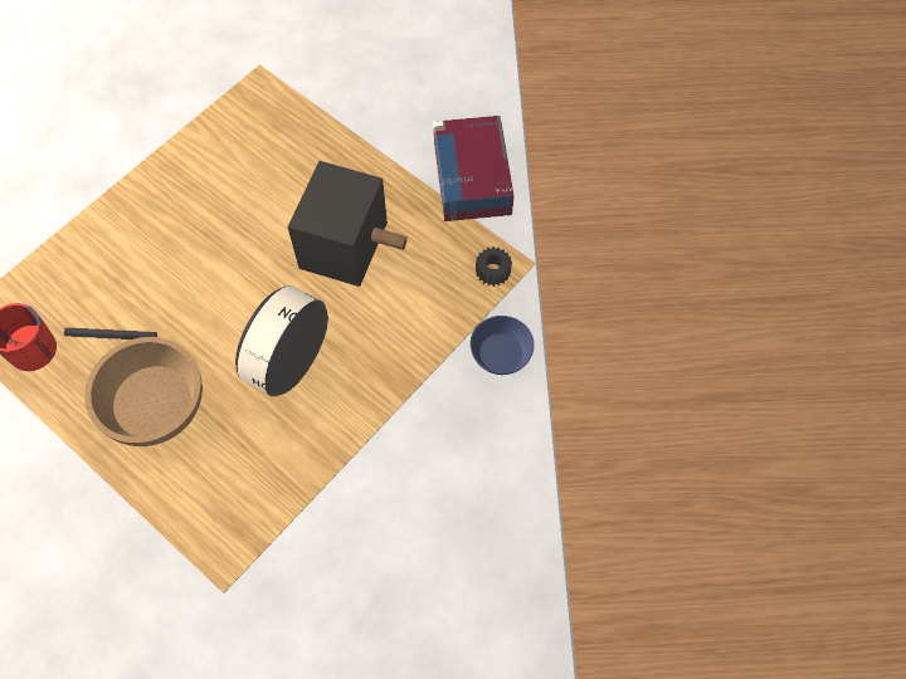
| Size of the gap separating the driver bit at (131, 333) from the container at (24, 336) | 0.8cm |
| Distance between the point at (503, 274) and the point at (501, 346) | 6.2cm |
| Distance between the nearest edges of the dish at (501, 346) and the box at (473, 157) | 10.7cm |
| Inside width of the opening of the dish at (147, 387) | 8.1cm |
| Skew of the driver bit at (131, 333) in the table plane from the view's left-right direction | 3° |
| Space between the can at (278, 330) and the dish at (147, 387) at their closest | 3.1cm |
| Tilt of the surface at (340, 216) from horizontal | 0° |
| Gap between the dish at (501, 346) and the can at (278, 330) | 11.7cm |
